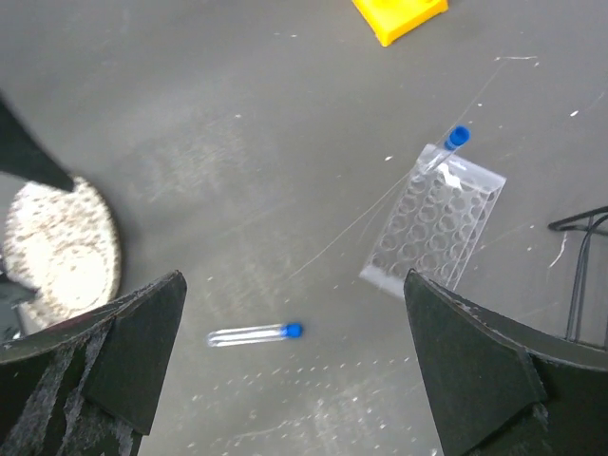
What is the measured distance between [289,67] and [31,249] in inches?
12.75

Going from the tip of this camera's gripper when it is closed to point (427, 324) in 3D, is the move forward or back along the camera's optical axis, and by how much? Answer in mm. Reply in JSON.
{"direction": "back", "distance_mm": 24}

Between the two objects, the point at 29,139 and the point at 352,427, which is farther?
the point at 352,427

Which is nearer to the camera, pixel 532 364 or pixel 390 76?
pixel 532 364

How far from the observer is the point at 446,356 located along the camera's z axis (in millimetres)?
108

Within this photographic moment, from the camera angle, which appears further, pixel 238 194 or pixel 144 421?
pixel 238 194

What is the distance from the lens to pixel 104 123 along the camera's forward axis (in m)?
0.40

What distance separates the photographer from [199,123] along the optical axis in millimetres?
389

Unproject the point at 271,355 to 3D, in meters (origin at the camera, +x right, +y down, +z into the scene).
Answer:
(-0.030, 0.116, 0.347)

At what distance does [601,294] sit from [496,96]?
0.21 metres

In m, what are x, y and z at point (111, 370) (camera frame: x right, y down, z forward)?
(-0.048, 0.035, 0.092)

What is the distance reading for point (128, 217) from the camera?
37.9 centimetres

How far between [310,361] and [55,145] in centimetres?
35.1

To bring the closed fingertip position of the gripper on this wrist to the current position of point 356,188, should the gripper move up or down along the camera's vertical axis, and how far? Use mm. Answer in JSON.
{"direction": "up", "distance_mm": 62}

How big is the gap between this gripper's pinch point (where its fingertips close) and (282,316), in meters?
0.21

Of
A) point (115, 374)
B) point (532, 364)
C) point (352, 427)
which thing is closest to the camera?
point (532, 364)

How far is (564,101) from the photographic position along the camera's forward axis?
1.192ft

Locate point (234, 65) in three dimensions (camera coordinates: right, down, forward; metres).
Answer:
(-0.075, -0.178, 0.396)

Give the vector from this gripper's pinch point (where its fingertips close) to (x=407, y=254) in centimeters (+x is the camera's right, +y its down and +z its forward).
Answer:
(9.3, 0.0, 17.2)

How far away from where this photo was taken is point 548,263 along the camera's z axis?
0.34 meters

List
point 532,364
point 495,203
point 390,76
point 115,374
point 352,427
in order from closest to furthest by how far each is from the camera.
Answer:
point 532,364
point 115,374
point 352,427
point 495,203
point 390,76

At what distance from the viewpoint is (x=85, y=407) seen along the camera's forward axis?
0.266 feet

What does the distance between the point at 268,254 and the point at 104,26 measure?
0.32m

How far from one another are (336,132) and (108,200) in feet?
0.80

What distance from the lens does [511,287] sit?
340mm

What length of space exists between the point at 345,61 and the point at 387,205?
0.16m

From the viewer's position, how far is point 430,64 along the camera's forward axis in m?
0.38
